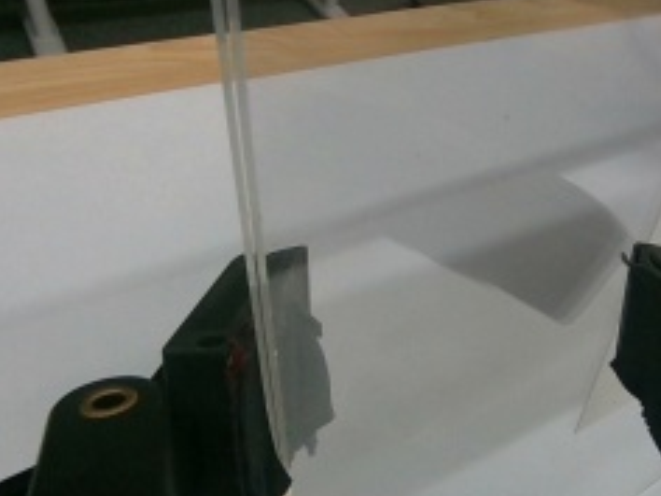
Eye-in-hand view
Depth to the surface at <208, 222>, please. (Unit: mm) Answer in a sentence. Along the camera's viewing axis, the surface at <208, 222> is 261 mm out.
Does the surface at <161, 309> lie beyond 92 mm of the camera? Yep
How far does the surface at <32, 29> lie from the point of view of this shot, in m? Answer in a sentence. The estimated depth of the surface at <32, 29> from the camera is 1.630 m.
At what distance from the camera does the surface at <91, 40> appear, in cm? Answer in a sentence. The range from the camera to the surface at <91, 40> is 170.4 cm.
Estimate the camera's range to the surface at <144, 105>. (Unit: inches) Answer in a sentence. The surface at <144, 105> sits 12.6 in from the camera.
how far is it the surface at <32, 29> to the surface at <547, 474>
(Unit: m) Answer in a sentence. The distance of the surface at <32, 29> from the surface at <547, 474> is about 1.762 m.
